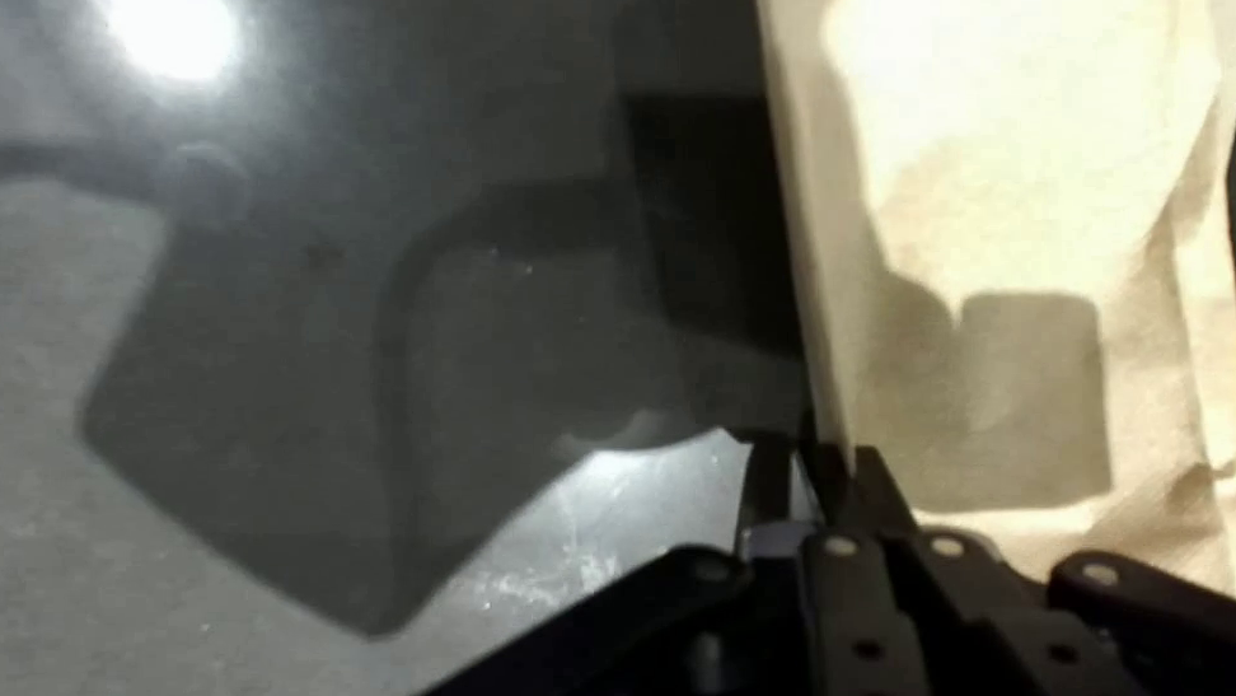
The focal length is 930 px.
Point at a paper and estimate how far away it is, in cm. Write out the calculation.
Pixel: (1006, 90)
Edge pixels: (796, 278), (1232, 278)
Apparent span = 1232 - 796 = 436 px
Real span ~ 8.5 cm
Distance = focal length * real span / apparent span = 930 * 8.5 / 436 = 18.1 cm
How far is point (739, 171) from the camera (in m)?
0.19
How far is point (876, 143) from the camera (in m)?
0.17
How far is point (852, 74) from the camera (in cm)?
16.9
